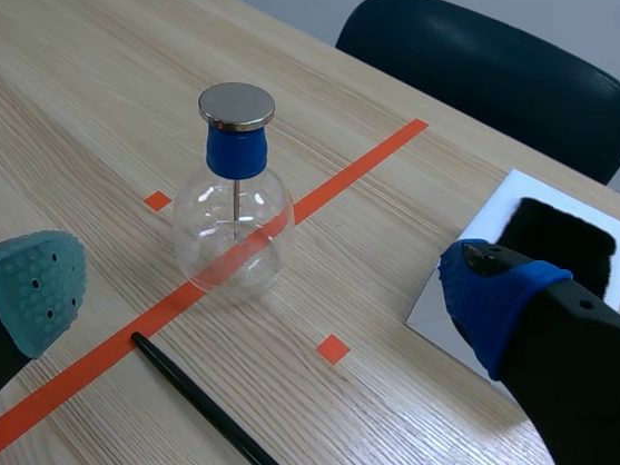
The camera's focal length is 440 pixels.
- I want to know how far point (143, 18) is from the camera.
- Approximately 25.3 inches
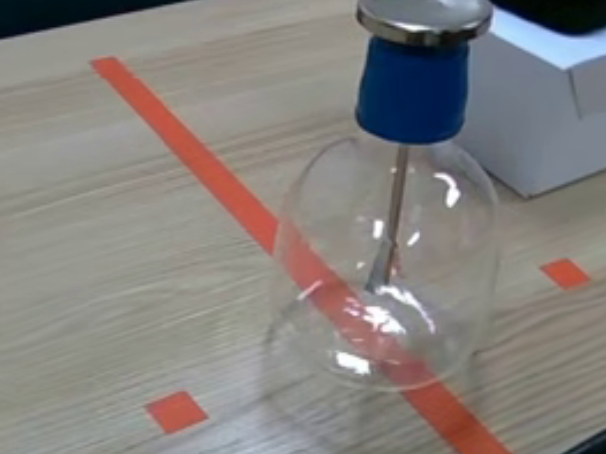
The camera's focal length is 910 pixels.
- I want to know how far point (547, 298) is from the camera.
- Approximately 18.1 inches
